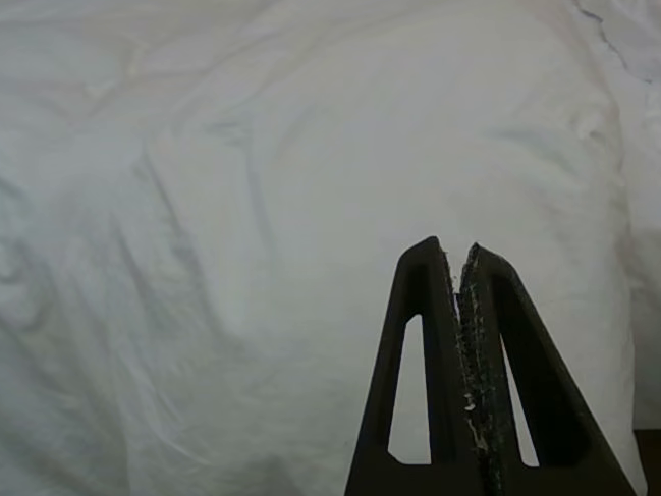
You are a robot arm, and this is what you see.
Depth reading at the surface at (540, 55)? Answer in millimetres. Leave out the unit.
Answer:
535
Is the surface at (359, 113) further away from the camera than the surface at (62, 30)?
Answer:
no
So how far away from us is the surface at (404, 176) in this picture? Answer in millimetres. Leave out the unit.
Answer:
483
I need to know if the surface at (326, 258) is closer than 200 mm to the camera.
Answer:
no
What's the distance to the surface at (483, 95) from the camera position? Answer in millimetres. Leave out the unit.
Answer:
514
How far away from the viewer does the surface at (305, 348) sit? Answer in millimetres. Leave out the unit.
Answer:
452
